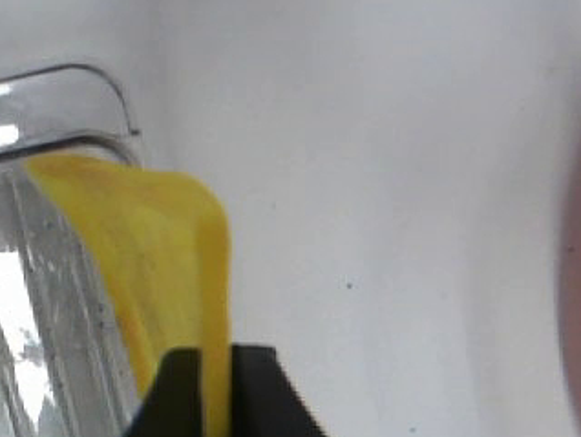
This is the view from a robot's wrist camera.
Prompt: Less than 40 centimeters from the camera: is that where the point at [508, 406] is?
Response: Yes.

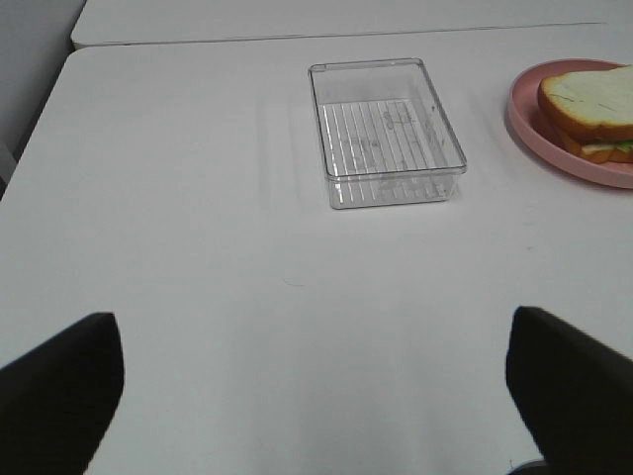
Prompt: Less than 30 centimeters from the camera: is that where the point at [339, 83] is?
Response: No.

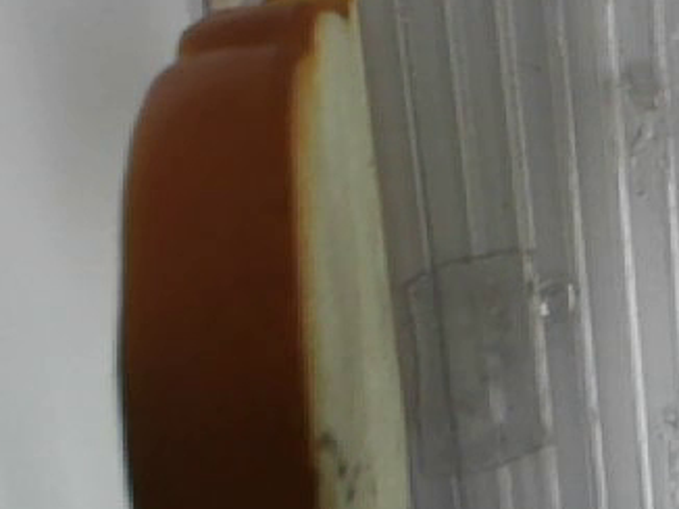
Prompt: Less than 50 centimeters from the camera: is that where the point at [540, 439] is?
Response: Yes.

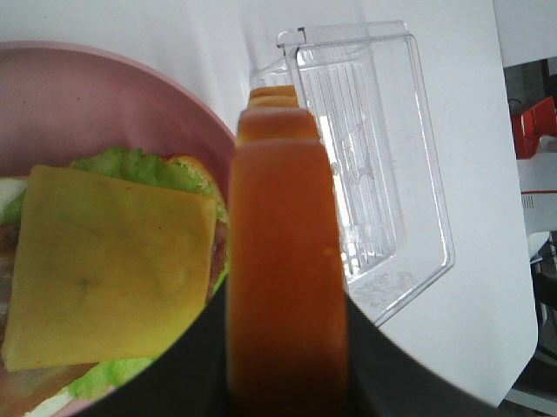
Prompt: Less than 10 centimeters from the camera: is that where the point at [266, 224] is?
Response: Yes.

